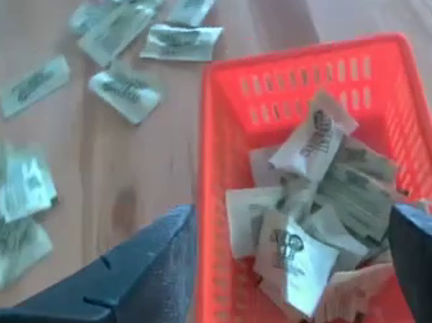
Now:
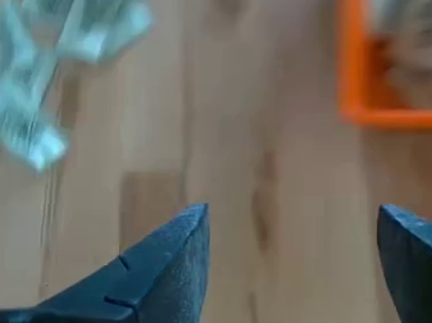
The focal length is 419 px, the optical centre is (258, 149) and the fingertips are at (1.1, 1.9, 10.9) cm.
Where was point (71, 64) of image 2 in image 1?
out of view
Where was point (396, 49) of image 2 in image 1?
[259, 265]
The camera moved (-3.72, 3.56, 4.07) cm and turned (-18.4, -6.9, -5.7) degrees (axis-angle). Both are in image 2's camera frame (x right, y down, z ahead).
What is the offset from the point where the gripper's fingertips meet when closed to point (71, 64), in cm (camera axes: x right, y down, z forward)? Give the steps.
Match in image 1: out of view, so can't triangulate
Depth ≈ 25.9 cm
Right of the camera = (x - centre x) · depth / focal length = (71 - 258) · 25.9 / 419 = -11.6 cm
Down from the camera = (y - centre y) · depth / focal length = (64 - 149) · 25.9 / 419 = -5.3 cm
Offset = (right, down, depth) - fingertips = (-11.6, -5.3, 25.9) - (1.1, 1.9, 10.9) = (-12.7, -7.2, 15.0) cm
Between the fingers? no
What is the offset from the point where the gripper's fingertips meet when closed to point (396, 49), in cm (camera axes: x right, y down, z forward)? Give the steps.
Match in image 1: (259, 265)
Lens distortion: small
Without the rotation = (259, 265) rotated by (18.4, 6.9, 5.7) degrees = (305, 130)
Shift in x = 305 - 396 = -91 px
Pixels from centre = 305 - 258 = 47 px
Depth = (focal length · move right - pixels from centre · move ahead) / shift = (419 · (-3.72) - 47 · 4.07) / (-91) = (-1558.68 - 191.29) / (-91) = -1749.97 / (-91) = 19.2 cm
Right of the camera = (x - centre x) · depth / focal length = (396 - 258) · 19.2 / 419 = 6.3 cm
Down from the camera = (y - centre y) · depth / focal length = (49 - 149) · 19.2 / 419 = -4.6 cm
Offset = (right, down, depth) - fingertips = (6.3, -4.6, 19.2) - (1.1, 1.9, 10.9) = (5.2, -6.5, 8.3) cm
Between the fingers? no
